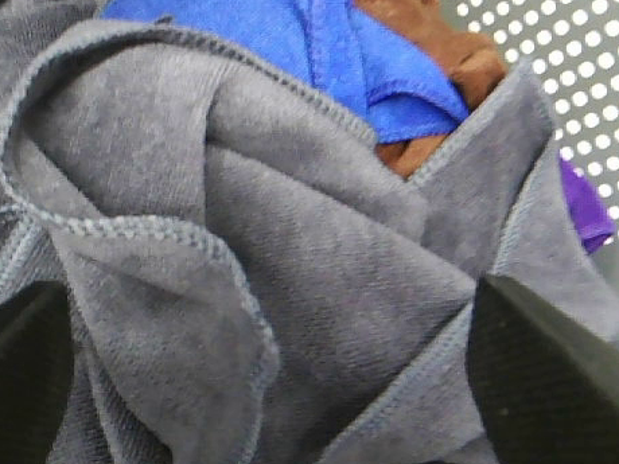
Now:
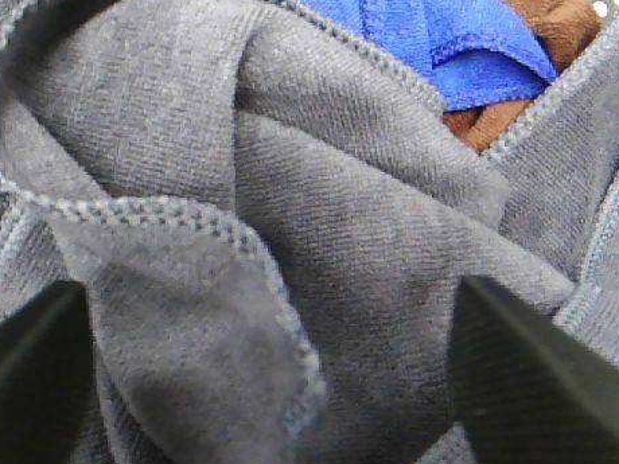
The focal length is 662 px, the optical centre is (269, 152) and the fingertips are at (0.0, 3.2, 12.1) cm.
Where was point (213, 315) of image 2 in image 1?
[189, 309]
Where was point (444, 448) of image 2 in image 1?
[372, 414]
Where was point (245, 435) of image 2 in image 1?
[215, 402]
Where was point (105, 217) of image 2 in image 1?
[106, 232]
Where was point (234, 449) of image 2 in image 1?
[206, 415]
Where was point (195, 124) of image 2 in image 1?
[173, 157]
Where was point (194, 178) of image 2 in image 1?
[172, 200]
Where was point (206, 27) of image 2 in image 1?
[182, 80]
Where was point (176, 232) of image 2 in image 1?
[162, 243]
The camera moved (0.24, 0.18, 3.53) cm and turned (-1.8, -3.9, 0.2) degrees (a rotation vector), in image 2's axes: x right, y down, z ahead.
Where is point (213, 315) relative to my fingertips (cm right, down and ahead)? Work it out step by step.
Same point in image 1: (189, 309)
Lens distortion: small
With the camera's turn undone = (189, 309) rotated by (1.8, 3.9, -0.2) degrees = (235, 287)
Shift in y = 287 - 315 = -28 px
Pixels from centre = 287 - 152 = 135 px
Depth = (focal length * move down - pixels from centre * move ahead) / shift = (662 * 0.18 - 135 * 3.53) / (-28) = (119.16 - 476.55) / (-28) = -357.39 / (-28) = 12.8 cm
Right of the camera = (x - centre x) * depth / focal length = (213 - 269) * 12.8 / 662 = -1.1 cm
Down from the camera = (y - centre y) * depth / focal length = (315 - 152) * 12.8 / 662 = 3.2 cm
From the fingertips = (right, down, depth) - fingertips = (-1.1, 3.2, 12.8) - (0.0, 3.2, 12.1) = (-1.1, 0.0, 0.7) cm
If I closed now, would that point be between the fingertips? maybe
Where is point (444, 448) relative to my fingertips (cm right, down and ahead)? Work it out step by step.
Same point in image 1: (372, 414)
Lens distortion: small
With the camera's turn undone = (372, 414) rotated by (1.8, 3.9, -0.2) degrees = (418, 393)
Shift in y = 393 - 448 = -55 px
Pixels from centre = 393 - 152 = 241 px
Depth = (focal length * move down - pixels from centre * move ahead) / shift = (662 * 0.18 - 241 * 3.53) / (-55) = (119.16 - 850.73) / (-55) = -731.57 / (-55) = 13.3 cm
Right of the camera = (x - centre x) * depth / focal length = (444 - 269) * 13.3 / 662 = 3.5 cm
Down from the camera = (y - centre y) * depth / focal length = (448 - 152) * 13.3 / 662 = 5.9 cm
From the fingertips = (right, down, depth) - fingertips = (3.5, 5.9, 13.3) - (0.0, 3.2, 12.1) = (3.5, 2.7, 1.2) cm
If I closed now, would that point be between the fingertips? no
